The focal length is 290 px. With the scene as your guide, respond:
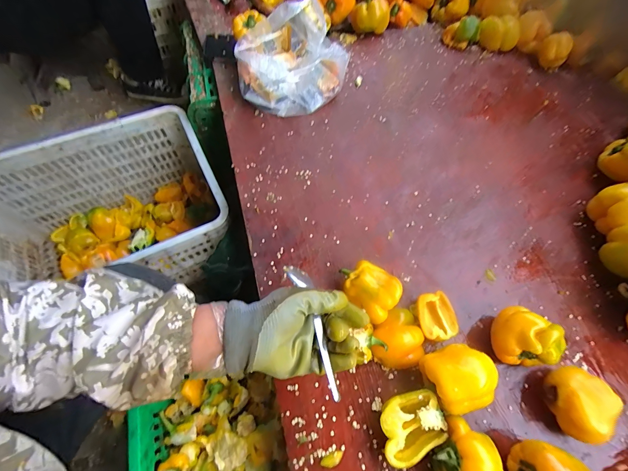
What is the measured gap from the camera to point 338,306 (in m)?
0.320

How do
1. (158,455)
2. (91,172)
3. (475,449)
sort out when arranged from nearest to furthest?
1. (475,449)
2. (158,455)
3. (91,172)

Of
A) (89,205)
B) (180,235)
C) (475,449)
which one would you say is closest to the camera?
(475,449)

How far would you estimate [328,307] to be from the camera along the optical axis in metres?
0.311

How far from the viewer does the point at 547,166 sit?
0.587 metres

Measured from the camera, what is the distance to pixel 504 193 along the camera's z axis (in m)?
0.557

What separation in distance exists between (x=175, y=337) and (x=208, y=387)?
303 millimetres

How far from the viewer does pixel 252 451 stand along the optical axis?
0.451 meters

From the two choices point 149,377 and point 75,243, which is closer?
point 149,377

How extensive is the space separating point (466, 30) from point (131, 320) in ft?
3.059

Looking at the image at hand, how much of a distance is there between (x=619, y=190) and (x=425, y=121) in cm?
34.7

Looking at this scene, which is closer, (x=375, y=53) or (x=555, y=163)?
(x=555, y=163)

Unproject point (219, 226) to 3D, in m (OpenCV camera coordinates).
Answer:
(-0.187, -0.017, 0.575)

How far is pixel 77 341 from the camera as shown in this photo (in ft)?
0.782

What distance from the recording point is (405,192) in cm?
54.4

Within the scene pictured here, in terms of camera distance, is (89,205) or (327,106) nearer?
(327,106)

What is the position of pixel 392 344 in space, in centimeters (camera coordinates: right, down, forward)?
(10.7, 14.8, 39.5)

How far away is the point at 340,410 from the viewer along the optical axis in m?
0.387

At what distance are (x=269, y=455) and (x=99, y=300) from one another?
35.2 cm

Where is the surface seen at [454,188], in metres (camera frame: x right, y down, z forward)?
(0.268, -0.090, 0.556)

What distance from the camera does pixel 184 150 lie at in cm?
83.9

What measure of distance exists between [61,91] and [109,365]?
1366 mm

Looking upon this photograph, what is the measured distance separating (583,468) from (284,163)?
579 mm
